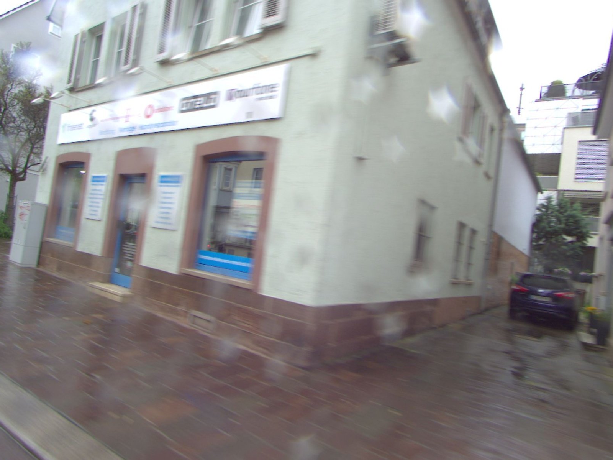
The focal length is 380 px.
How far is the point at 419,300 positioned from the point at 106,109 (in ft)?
24.0

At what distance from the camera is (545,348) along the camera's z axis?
7554 millimetres

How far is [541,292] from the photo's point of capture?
10.8 meters

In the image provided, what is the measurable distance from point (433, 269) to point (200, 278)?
15.3 feet

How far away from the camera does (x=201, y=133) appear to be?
6.01 metres

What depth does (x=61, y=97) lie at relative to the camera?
8041mm

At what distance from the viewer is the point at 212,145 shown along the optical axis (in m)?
5.82

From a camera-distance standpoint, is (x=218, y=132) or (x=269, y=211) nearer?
(x=269, y=211)

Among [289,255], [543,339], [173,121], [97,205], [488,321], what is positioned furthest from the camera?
[488,321]

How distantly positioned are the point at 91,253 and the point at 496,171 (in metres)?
11.2

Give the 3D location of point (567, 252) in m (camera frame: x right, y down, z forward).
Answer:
(13.55, 1.13, 19.14)

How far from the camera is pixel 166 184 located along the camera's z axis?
6473 millimetres

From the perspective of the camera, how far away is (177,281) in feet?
19.6

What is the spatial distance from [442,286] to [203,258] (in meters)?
5.22

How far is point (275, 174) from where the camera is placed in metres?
4.97

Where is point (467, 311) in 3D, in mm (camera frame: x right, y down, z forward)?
(4415, 2137, 10166)

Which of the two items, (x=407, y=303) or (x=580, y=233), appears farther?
(x=580, y=233)

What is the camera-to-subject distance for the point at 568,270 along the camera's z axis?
18.9 meters

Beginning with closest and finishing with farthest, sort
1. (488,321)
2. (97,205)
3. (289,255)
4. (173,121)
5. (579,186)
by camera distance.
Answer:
(289,255) < (173,121) < (97,205) < (488,321) < (579,186)

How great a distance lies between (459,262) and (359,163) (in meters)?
5.81

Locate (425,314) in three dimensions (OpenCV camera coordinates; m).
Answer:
(2.39, 1.65, 7.49)

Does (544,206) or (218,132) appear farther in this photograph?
(544,206)

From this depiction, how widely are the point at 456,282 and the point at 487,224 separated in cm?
329
